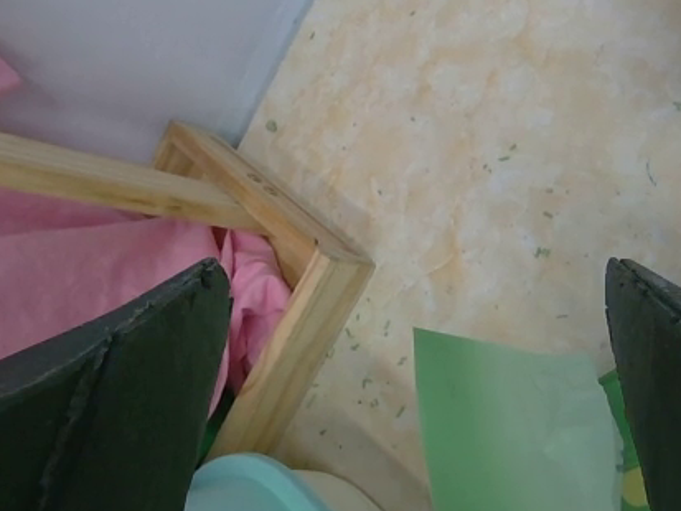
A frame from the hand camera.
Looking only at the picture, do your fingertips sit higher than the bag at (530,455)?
yes
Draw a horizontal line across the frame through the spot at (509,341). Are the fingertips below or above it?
above
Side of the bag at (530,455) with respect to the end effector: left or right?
right
